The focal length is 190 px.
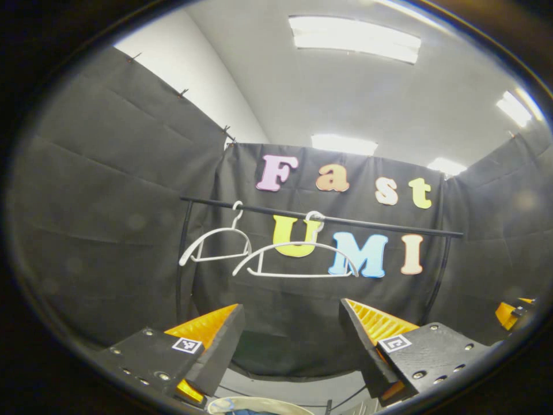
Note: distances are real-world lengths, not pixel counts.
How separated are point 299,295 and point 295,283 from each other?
8.8 cm

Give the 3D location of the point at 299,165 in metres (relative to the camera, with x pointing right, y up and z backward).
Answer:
(0.177, 0.367, -1.378)

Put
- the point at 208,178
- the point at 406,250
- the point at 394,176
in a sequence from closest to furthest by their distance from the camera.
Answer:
the point at 406,250, the point at 394,176, the point at 208,178

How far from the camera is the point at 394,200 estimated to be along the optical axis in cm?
107.0

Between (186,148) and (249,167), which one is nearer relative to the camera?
(186,148)

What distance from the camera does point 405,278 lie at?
85.0 cm

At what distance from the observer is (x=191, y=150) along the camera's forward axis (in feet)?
4.090

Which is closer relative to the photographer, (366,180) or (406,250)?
(406,250)

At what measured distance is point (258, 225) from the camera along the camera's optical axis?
1306 millimetres

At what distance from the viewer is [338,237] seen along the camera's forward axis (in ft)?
3.613

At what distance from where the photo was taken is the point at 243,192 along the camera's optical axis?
1.410 metres

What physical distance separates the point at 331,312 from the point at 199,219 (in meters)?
1.166

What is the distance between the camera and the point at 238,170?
58.14 inches

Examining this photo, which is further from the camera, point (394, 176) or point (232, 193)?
point (232, 193)

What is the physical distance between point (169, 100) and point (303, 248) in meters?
1.557

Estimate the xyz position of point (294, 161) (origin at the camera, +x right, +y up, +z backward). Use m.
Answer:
(0.136, 0.420, -1.417)

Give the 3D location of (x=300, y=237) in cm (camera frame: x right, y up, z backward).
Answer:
(16.1, -23.3, -122.5)

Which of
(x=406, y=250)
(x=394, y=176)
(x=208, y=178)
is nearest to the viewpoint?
(x=406, y=250)

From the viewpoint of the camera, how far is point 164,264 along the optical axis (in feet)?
3.122

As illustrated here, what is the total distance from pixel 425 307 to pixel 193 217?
70.12 inches

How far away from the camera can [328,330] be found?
869mm

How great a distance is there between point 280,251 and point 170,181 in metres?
0.906

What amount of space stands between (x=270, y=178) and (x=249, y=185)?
0.567 ft
